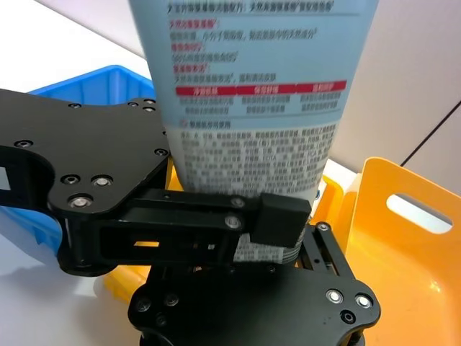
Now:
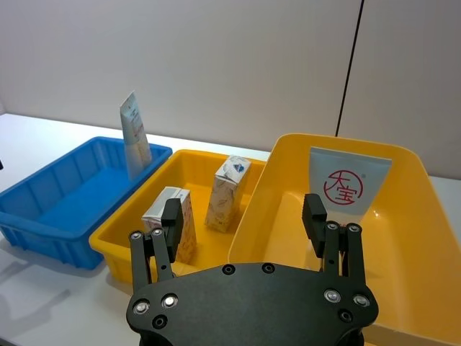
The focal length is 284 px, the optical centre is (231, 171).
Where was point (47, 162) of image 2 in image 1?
[42, 73]
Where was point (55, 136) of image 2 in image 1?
[58, 38]
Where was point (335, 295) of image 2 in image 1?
on the gripper
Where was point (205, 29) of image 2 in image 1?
out of view
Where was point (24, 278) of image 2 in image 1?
out of view
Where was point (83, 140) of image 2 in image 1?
[95, 56]
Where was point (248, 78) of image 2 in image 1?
hidden
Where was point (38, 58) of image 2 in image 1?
out of view
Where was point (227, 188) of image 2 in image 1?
hidden
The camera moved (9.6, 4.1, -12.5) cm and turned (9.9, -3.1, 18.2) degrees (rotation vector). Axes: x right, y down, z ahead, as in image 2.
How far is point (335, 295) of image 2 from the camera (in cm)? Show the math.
In image 1: it moves with the camera, so can't triangulate
Estimated depth ≈ 10.9 cm
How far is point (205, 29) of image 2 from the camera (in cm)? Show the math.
In image 1: out of view, so can't triangulate
Estimated depth ≈ 52.5 cm
